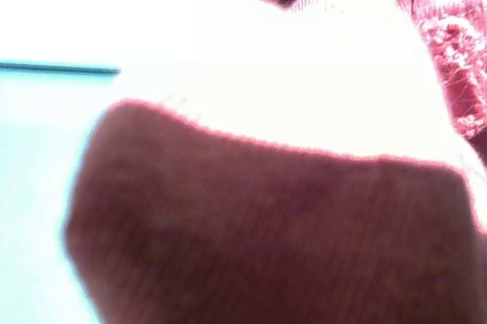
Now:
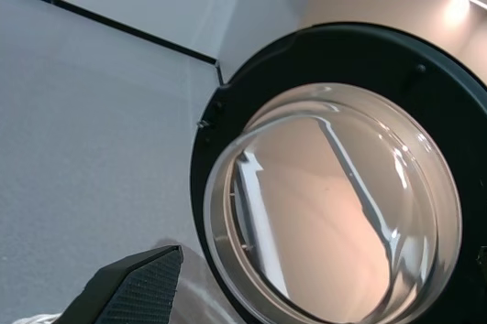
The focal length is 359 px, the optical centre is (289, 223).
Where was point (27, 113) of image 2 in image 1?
out of view
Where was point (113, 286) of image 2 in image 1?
on the gripper
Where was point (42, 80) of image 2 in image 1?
out of view
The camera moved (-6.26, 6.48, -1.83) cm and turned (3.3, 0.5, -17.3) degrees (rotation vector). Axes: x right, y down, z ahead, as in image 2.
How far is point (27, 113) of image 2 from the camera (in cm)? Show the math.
Same point in image 1: out of view, so can't triangulate
Depth ≈ 84.6 cm
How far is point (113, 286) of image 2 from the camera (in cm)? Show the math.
Same point in image 1: it moves with the camera, so can't triangulate
Depth ≈ 8.0 cm
